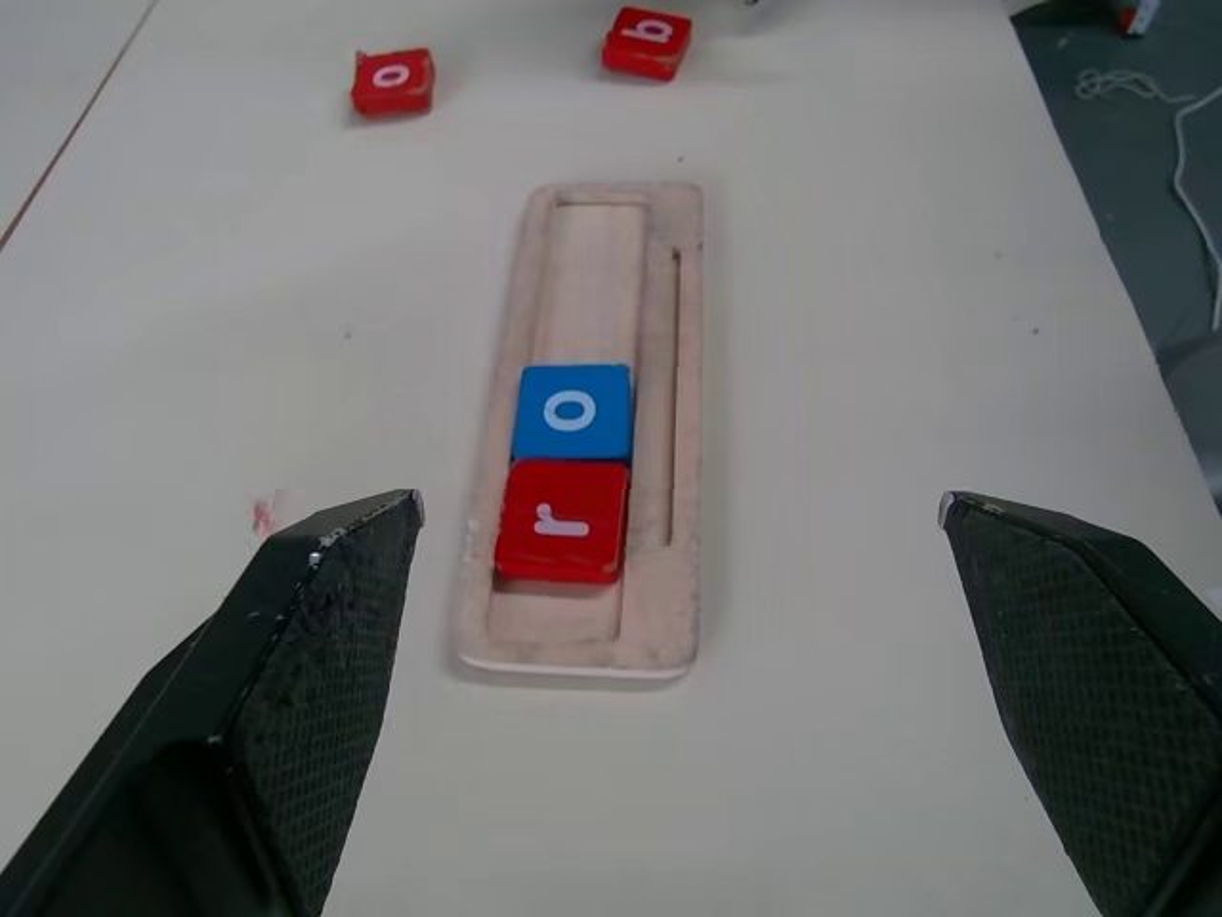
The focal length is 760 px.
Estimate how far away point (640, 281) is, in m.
0.234
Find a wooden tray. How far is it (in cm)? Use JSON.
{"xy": [604, 291], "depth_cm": 23.1}
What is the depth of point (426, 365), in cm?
21.7
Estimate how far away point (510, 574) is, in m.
0.181
